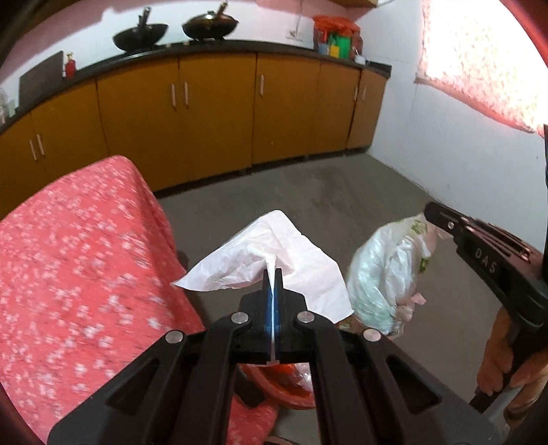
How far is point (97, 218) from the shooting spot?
20.7 cm

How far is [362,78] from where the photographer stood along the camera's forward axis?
114.3cm

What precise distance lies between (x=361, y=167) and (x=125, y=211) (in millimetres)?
1607

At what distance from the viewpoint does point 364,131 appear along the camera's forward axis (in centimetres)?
151.9

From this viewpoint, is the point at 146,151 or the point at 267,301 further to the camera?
the point at 146,151

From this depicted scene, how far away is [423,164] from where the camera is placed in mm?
1296

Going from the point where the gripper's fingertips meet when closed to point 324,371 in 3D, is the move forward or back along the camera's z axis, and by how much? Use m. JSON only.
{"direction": "back", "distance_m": 0.080}

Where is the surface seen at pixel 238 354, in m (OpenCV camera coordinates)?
(-0.013, 0.048, 0.066)

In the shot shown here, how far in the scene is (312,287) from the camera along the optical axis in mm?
140

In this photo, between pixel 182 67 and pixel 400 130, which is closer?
pixel 182 67

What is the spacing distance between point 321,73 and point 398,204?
0.94m

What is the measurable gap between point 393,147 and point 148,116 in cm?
174.7

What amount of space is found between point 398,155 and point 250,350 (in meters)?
1.86

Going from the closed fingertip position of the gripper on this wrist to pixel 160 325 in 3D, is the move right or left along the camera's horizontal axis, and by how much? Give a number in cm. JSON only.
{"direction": "left", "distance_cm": 9.3}

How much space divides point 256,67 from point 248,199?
69.8 centimetres

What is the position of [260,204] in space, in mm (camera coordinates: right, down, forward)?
(-67, -93, 1073)

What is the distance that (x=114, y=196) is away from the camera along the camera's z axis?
0.24 m

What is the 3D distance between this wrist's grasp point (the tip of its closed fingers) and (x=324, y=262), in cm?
4.6

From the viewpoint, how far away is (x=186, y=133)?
891 mm

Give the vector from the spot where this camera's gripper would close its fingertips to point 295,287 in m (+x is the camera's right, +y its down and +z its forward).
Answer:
(0.015, 0.008, 0.006)

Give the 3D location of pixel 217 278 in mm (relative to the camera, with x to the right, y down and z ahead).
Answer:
(-40, 40, 145)

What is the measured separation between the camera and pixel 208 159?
1.05 meters

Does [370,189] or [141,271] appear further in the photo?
[370,189]

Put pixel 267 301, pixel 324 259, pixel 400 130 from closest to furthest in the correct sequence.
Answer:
pixel 267 301 → pixel 324 259 → pixel 400 130

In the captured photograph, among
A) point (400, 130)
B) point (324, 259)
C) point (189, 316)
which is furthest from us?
point (400, 130)

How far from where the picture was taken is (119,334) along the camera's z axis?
4.54 inches

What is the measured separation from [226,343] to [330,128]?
1503 millimetres
